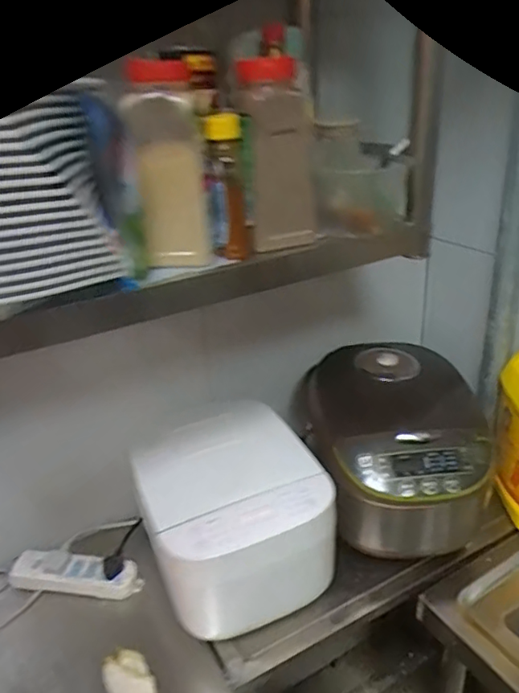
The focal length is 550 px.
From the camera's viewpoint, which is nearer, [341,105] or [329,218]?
[329,218]

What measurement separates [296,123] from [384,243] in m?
0.198

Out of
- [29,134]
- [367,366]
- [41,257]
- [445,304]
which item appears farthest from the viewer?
[445,304]

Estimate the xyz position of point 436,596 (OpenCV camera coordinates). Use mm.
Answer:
(263, 371, 816)

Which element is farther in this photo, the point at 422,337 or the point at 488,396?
the point at 422,337

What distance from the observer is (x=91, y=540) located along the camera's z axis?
3.170 feet

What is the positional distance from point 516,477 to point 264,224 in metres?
0.580

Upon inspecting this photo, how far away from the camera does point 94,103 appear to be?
50.6 centimetres

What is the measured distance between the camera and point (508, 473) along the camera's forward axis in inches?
35.40

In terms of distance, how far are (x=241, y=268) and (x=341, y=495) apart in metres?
0.354

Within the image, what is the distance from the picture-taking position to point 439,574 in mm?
839

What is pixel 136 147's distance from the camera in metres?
0.583

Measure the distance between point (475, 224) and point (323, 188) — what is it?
0.656 metres

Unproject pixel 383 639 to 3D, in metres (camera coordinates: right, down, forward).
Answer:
(0.337, 0.796, 1.496)

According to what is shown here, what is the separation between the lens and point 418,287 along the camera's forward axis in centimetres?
123.1

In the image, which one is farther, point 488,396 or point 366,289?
point 366,289

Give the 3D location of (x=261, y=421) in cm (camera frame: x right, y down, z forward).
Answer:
(0.3, 11.6, 84.8)

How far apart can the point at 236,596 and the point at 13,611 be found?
417mm

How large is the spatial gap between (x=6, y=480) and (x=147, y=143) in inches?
21.77

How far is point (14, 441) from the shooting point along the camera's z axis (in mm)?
777

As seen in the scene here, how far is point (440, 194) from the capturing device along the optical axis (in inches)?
45.42

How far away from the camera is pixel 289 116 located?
2.097 feet

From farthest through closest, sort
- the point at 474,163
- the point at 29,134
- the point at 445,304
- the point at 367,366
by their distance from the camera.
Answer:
the point at 445,304 > the point at 474,163 > the point at 367,366 > the point at 29,134
